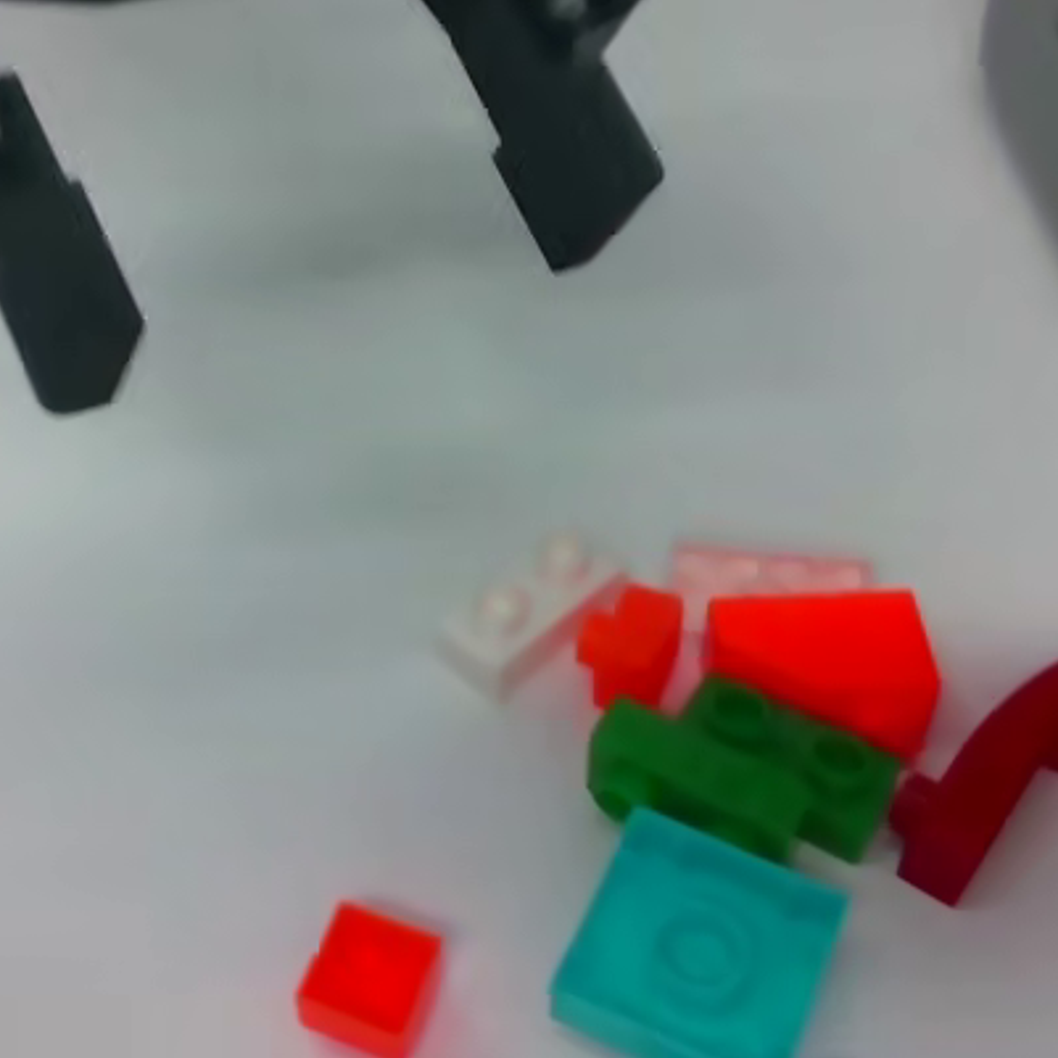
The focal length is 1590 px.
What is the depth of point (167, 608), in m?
0.280
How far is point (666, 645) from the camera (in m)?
0.252
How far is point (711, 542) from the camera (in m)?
0.282
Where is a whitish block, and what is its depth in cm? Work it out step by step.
Pixel: (515, 623)
Endpoints: (459, 672), (598, 554)
Span in pixels = sqrt((598 - 459)^2 + (672 - 554)^2) = 182 px
Actual span ≈ 3.2 cm
Distance from the camera = focal length * actual span / span in pixels = 1590 * 3.2 / 182 = 28.0 cm
